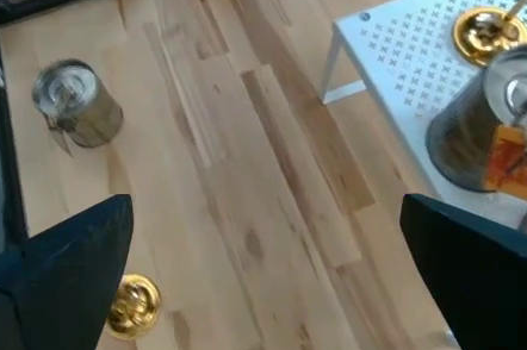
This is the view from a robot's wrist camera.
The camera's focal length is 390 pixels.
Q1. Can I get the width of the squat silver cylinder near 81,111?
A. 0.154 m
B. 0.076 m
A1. B

